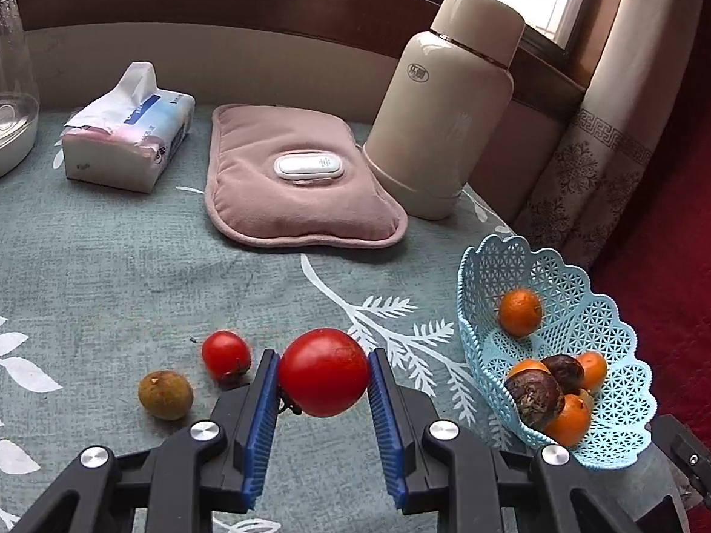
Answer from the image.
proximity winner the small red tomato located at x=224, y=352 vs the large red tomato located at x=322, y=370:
the large red tomato
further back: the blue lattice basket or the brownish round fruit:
the blue lattice basket
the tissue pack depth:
0.260 metres
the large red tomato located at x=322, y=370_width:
0.029 metres
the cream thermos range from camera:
0.312 metres
